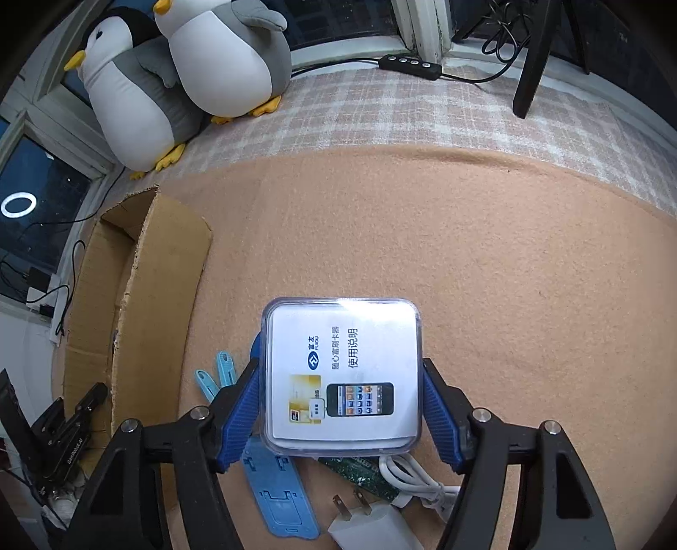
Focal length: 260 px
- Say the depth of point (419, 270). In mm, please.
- 138 millimetres
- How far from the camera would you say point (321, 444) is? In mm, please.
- 94 millimetres
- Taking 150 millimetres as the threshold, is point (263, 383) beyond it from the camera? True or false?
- false
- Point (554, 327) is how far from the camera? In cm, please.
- 10.6 centimetres
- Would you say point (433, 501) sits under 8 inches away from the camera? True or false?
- true
